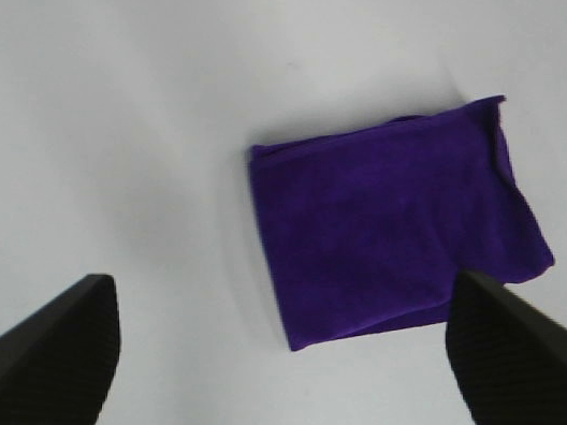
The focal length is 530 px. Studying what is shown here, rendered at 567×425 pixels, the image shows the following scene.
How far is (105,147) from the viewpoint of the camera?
0.322 metres

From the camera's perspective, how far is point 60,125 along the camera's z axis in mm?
317

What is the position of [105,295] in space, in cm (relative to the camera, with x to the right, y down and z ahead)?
(-3.7, 1.7, 11.2)

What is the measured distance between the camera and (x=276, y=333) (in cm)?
34.0

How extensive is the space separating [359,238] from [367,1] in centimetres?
15.9

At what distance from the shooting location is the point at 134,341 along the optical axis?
32.7 centimetres

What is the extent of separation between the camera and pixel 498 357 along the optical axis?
0.101m

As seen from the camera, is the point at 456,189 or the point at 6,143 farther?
the point at 456,189

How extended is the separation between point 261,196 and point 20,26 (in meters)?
0.177

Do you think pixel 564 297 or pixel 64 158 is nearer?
pixel 64 158

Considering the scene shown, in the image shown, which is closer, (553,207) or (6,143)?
(6,143)

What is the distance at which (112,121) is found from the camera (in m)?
0.322

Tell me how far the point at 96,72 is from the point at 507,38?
277 mm

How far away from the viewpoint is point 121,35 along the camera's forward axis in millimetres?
322

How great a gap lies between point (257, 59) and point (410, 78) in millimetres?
105

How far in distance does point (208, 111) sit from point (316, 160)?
76 mm

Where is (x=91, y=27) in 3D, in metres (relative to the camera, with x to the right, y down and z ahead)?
(-0.117, -0.113, 0.319)

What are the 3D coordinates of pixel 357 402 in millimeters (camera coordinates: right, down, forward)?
(47, 120, 349)

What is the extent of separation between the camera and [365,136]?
0.344 metres

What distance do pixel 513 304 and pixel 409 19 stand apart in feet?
0.967

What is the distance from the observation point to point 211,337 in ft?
1.095
